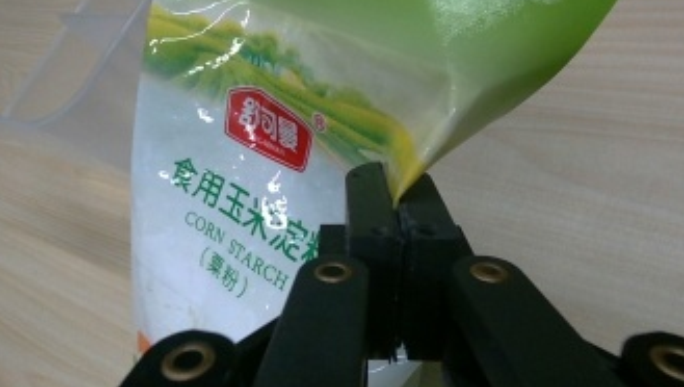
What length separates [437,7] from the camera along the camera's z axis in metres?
0.09

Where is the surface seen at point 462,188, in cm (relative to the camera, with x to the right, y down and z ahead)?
(5.5, -0.3, 20.8)

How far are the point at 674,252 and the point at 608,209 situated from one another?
0.03 meters

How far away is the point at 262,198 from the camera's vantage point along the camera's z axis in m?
0.12

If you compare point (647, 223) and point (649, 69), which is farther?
point (649, 69)

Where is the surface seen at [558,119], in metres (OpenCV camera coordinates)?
(0.099, -0.034, 0.205)

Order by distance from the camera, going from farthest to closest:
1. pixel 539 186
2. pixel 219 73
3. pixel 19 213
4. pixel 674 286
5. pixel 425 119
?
pixel 19 213 → pixel 539 186 → pixel 674 286 → pixel 219 73 → pixel 425 119

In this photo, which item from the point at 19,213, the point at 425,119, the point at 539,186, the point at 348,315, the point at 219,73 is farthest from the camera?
the point at 19,213

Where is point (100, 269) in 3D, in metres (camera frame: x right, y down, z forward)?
(-0.143, 0.045, 0.269)

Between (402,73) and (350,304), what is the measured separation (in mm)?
50

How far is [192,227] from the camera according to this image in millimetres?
133

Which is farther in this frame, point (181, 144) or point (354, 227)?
point (181, 144)

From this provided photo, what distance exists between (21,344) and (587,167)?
0.32 m

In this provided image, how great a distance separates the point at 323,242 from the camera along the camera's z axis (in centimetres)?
9.2

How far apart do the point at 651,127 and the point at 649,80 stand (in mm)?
25

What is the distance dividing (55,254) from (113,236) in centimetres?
4.7

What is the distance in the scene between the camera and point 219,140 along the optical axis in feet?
0.42

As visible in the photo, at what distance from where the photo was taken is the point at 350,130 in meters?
0.11

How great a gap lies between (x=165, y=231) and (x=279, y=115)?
52mm

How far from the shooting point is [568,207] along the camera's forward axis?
0.19 metres

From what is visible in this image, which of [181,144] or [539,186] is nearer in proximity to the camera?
[181,144]

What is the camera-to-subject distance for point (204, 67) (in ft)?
0.43

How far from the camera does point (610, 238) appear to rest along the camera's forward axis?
17.7 centimetres
